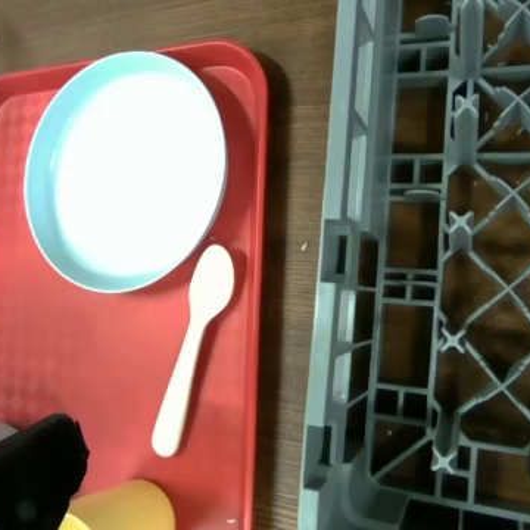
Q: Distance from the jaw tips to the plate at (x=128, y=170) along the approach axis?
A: ~30.5 cm
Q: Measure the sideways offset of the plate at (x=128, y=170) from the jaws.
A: left 14.3 cm
